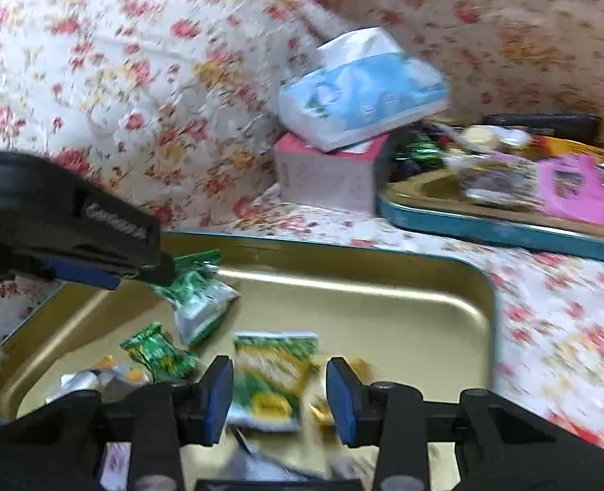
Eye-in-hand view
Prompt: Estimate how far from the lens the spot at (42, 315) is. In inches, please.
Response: 10.8 inches

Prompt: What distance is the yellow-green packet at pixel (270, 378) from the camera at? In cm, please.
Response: 22.7 centimetres

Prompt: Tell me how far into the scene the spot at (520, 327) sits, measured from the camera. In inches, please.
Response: 9.8 inches

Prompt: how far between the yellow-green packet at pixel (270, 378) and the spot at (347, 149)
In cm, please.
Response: 22.3 centimetres

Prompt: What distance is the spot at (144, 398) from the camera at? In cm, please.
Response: 7.9 centimetres

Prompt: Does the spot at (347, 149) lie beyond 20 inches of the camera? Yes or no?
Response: No

